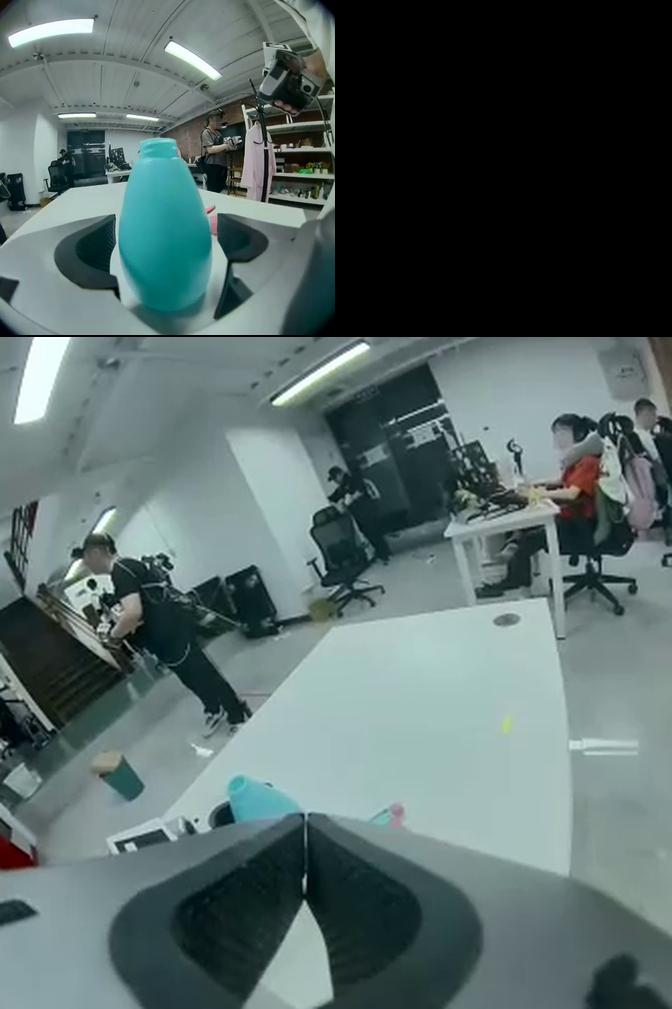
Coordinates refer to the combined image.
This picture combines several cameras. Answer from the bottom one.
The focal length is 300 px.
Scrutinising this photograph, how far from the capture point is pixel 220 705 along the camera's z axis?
2.065 metres

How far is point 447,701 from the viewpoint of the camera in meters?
0.490

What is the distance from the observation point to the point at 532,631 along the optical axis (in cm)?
55.1

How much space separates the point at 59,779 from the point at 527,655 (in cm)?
395.4

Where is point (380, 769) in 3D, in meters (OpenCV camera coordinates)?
(0.064, 0.137, 0.422)

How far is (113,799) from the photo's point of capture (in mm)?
1882

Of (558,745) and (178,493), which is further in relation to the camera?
(178,493)

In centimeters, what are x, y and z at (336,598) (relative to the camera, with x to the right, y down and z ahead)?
(0.8, -90.6, 362.8)

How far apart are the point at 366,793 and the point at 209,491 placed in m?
4.053

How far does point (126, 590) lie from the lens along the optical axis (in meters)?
1.544

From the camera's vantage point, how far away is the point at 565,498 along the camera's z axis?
58.83 inches

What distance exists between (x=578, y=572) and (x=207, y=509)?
157.30 inches

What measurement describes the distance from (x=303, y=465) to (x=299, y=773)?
4.436 m

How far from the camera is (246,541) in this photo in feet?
11.453

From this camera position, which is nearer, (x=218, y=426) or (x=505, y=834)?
(x=505, y=834)

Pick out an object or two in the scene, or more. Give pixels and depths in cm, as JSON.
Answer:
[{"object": "bottle", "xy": [255, 801], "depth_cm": 29.7}, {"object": "person", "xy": [148, 624], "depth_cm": 167.4}]

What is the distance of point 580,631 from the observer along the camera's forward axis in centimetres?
170.6

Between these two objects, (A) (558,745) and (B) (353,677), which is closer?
(A) (558,745)
